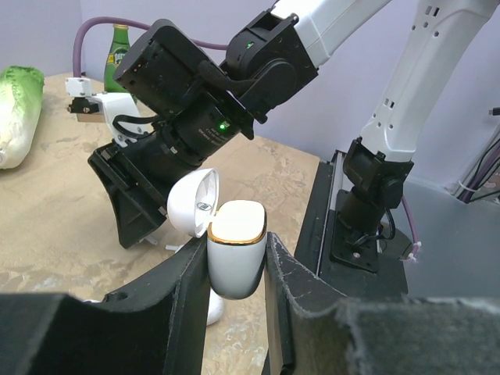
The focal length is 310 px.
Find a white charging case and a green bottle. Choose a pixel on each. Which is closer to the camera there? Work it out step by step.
White charging case: pixel (237, 226), depth ≈ 11.8 cm
Green bottle: pixel (120, 46), depth ≈ 60.0 cm
Compare the depths: 11.8 < 60.0
Closer: white charging case
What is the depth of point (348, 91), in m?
0.684
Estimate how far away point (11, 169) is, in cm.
44.2
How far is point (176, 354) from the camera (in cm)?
7.3
